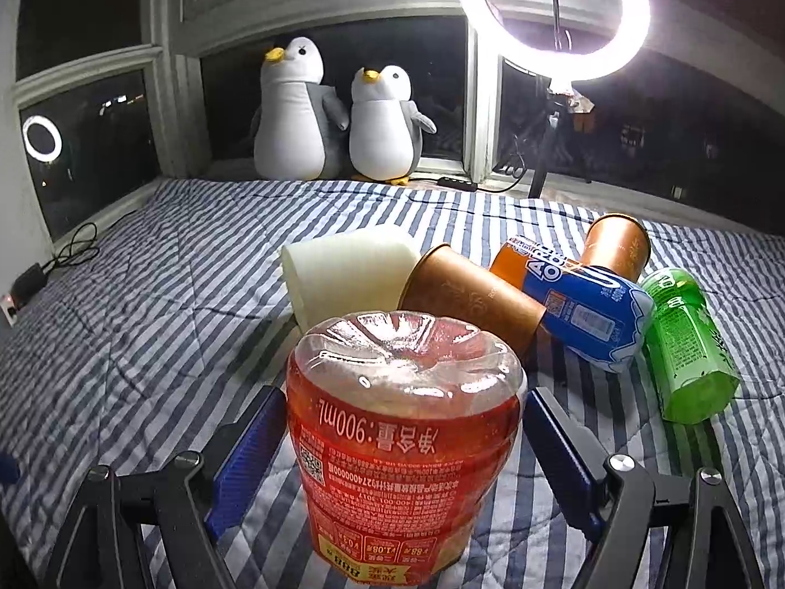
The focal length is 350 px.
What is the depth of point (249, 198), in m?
0.523
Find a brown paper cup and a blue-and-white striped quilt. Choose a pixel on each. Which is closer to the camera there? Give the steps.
Brown paper cup: at (446, 285), depth ≈ 21.7 cm
Blue-and-white striped quilt: at (147, 348), depth ≈ 25.1 cm
Comparison: 21.7 < 25.1
Closer to the camera: brown paper cup
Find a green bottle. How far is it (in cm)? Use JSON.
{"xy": [692, 366], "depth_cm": 16.2}
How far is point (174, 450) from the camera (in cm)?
17.6
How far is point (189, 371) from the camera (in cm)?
23.4
